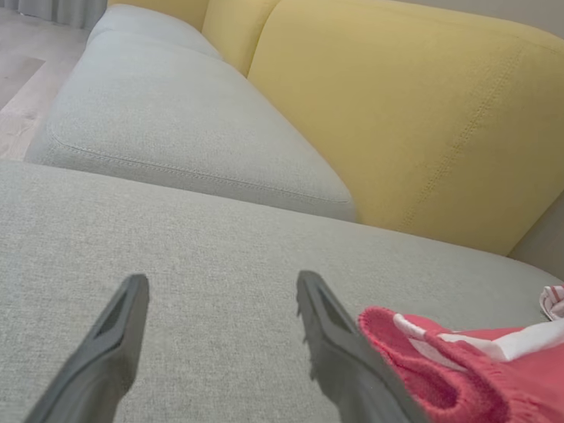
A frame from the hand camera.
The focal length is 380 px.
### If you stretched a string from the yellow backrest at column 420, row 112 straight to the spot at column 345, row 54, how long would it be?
About 13.1 inches.

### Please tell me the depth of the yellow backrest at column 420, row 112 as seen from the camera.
About 27.8 inches.

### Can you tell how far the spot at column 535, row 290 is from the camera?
About 20.9 inches.

